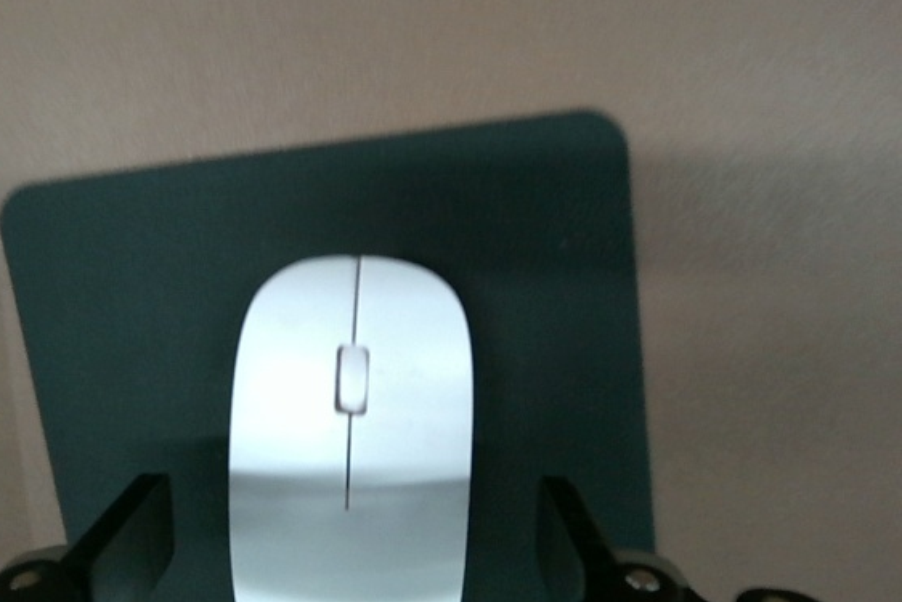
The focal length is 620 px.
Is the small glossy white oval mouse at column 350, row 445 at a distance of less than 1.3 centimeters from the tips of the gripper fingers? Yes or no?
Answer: No.
